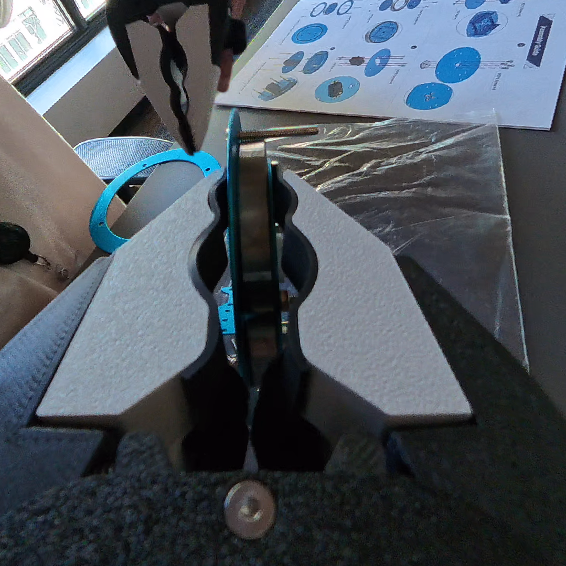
### Say whether the black lanyard reel near (0, 241) is located less than 170 mm from the camera that shot this.
no

### Say whether the blue disc assembly near (247, 237) is located less than 200 mm from the camera that shot this.
yes

### Say whether point (113, 356) is located less than 200 mm from the camera that shot this.
yes

### Say whether point (404, 61) is located less than 200 mm from the camera that shot this.
no

### Say whether the printed instruction sheet near (436, 20) is located less than 500 mm from the camera that shot this.
yes

### Say whether point (25, 347) is located less than 100 mm from the camera that shot this.
yes

### How far away does point (334, 385) sit from the point where this was shot?
72 mm

### please estimate depth for point (249, 422)
231 mm

